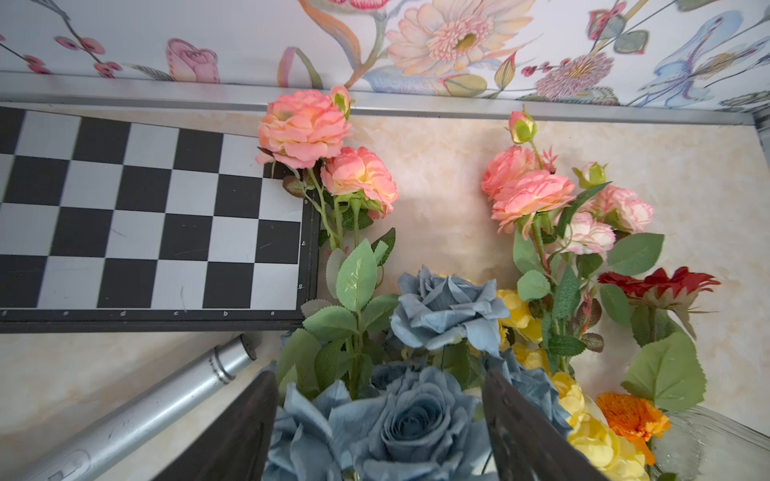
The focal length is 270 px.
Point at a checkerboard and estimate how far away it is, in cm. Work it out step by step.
Location: (153, 234)
Edge pixels: (159, 126), (159, 329)
Size in the image = 329 - 126 = 203 px
Actual size: about 15.7 cm
Depth = focal length * actual size / size in the image = 270 * 15.7 / 203 = 20.9 cm
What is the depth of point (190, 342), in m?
0.239
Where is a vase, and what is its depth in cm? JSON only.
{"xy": [699, 456], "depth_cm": 30.5}
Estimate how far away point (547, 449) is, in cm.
6.3
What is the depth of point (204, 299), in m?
0.215
